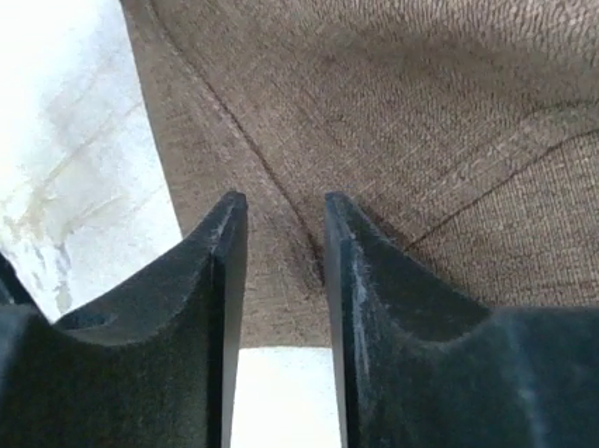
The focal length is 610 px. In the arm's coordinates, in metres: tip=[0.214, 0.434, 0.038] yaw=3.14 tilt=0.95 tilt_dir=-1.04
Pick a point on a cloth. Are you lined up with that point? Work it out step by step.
Cloth: pixel (501, 6)
Where the gripper would land, going straight down: (320, 193)
Offset right in the picture ≈ 0.049 m
Offset up in the picture ≈ 0.045 m
Picture right, in the arm's axes = (cos(yaw), sin(yaw)) = (cos(3.14), sin(3.14)) = (-1.000, 0.002)
Picture up, in the arm's axes = (-sin(yaw), cos(yaw)) = (-0.002, -1.000)
Move = offset right * picture right + offset up * picture up = 0.049 * (-1.000, 0.002) + 0.045 * (-0.002, -1.000) = (-0.049, -0.045) m
Goal = tip + move = (0.214, 0.434) + (-0.049, -0.045) = (0.165, 0.389) m
Length of the move = sqrt((-0.049)^2 + (-0.045)^2) = 0.067 m
Lined up (within 0.02 m)? 0.067 >= 0.02, so no
